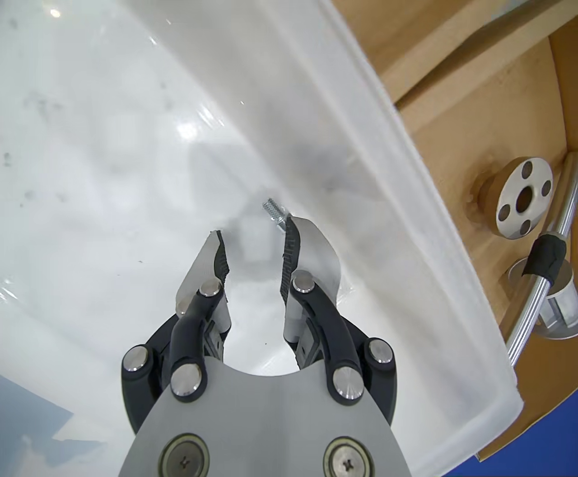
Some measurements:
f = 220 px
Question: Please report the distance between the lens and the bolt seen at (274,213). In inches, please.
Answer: 5.7

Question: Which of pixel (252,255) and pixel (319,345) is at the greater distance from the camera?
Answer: pixel (252,255)

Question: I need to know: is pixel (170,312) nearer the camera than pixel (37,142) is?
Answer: nope

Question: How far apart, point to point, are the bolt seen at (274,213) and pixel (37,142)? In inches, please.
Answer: 5.4

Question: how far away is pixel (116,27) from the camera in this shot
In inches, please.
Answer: 4.1

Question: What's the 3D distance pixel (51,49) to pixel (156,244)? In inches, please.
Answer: 4.5

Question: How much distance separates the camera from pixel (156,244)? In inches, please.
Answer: 5.4

